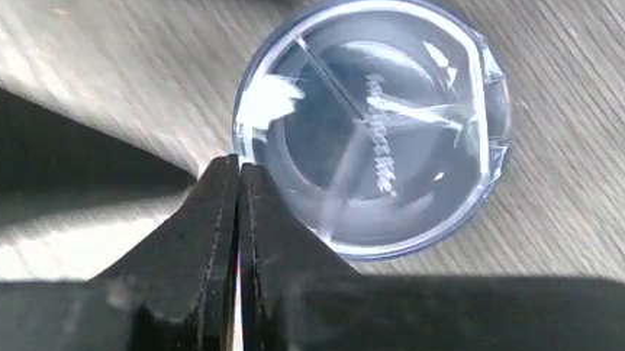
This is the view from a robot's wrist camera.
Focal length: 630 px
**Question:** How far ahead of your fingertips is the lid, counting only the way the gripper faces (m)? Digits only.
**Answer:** 0.028

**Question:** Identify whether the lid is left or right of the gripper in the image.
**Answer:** right

